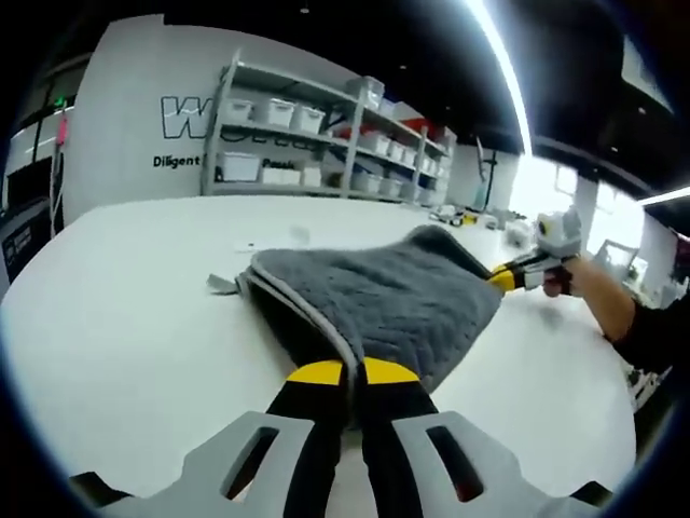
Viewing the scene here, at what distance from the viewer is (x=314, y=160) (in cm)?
285.0

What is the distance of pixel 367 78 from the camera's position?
2.190 metres

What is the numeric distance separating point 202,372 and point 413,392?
0.417 ft

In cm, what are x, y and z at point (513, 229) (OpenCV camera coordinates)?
(81.3, -14.2, 91.1)

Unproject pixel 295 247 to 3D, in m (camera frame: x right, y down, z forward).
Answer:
(-0.085, -0.017, 0.362)

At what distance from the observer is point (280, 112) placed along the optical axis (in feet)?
5.515

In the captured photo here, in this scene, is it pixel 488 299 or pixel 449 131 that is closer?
pixel 488 299

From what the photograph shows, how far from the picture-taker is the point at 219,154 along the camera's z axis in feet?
5.929

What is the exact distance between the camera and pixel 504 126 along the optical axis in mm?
3334

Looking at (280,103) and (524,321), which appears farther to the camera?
(280,103)

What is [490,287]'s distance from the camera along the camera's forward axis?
0.271 m

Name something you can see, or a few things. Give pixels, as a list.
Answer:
- grey towel (377, 297)

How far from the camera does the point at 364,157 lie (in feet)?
11.143

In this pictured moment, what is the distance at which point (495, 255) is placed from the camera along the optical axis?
0.620 meters

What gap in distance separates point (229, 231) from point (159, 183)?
7.251 ft

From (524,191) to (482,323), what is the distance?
5848 mm

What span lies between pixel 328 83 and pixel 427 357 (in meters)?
3.444

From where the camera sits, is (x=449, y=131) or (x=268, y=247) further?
(x=449, y=131)
